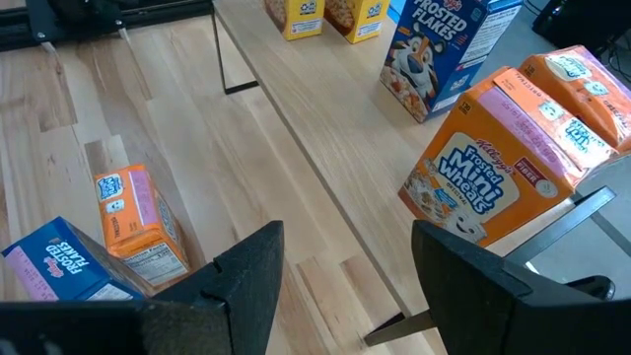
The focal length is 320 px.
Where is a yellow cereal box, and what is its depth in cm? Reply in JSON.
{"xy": [297, 15], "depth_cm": 33.6}
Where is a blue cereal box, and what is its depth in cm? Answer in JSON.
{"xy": [450, 30], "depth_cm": 24.5}
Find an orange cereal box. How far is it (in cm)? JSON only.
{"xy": [566, 72], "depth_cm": 18.1}
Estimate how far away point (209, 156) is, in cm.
43.6
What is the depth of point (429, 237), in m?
0.09
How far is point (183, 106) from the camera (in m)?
0.48
